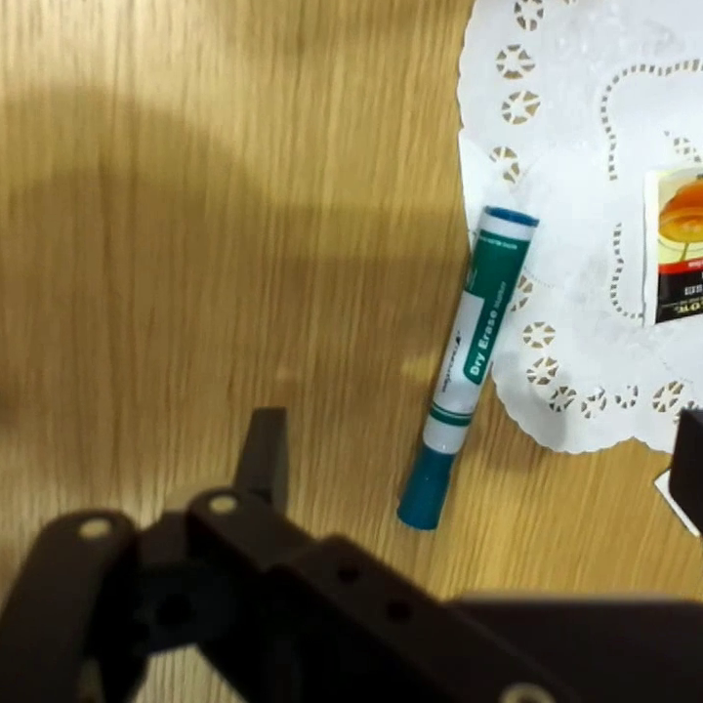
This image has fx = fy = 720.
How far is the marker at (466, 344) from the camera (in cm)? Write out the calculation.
Physical size ≈ 12.5 cm
Edge pixels: (407, 525), (511, 210)
Apparent size = √((511 − 407)² + (525 − 210)²) = 332 px
Distance from the camera = focal length × physical size / apparent size = 720 × 12.5 / 332 = 27.1 cm
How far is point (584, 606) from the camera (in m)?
0.10
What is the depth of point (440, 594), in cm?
31.7
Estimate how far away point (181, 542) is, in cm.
11.3
